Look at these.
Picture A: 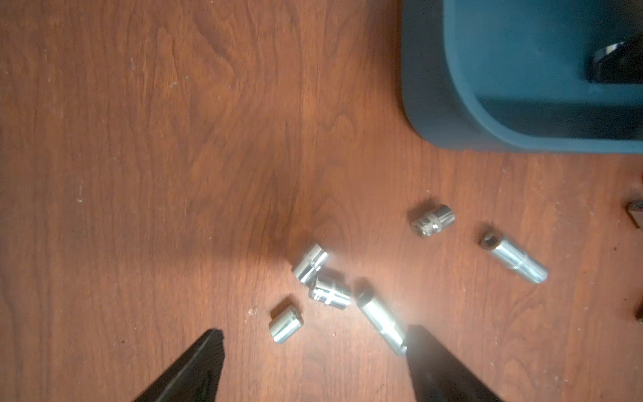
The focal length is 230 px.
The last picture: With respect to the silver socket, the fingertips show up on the left side of the frame.
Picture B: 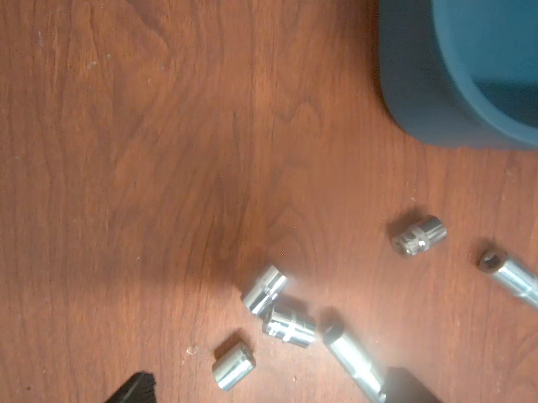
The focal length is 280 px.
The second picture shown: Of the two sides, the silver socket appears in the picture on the right.
